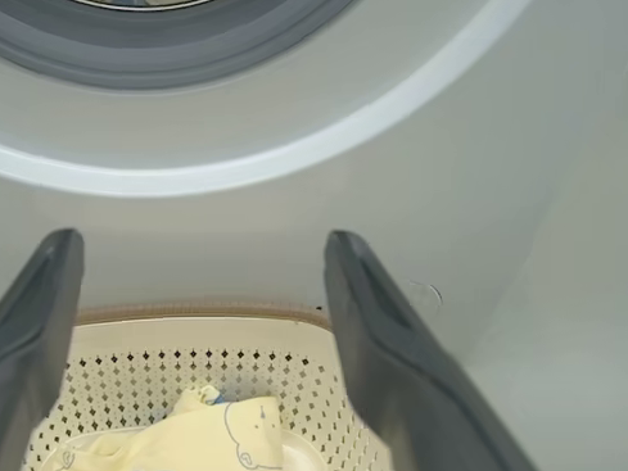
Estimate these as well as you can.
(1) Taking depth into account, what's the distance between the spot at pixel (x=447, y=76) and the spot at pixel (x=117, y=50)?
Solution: 8.0 inches
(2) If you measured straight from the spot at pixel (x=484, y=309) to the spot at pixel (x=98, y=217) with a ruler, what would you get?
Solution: 13.3 inches
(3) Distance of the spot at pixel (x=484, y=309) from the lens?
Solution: 22.9 inches
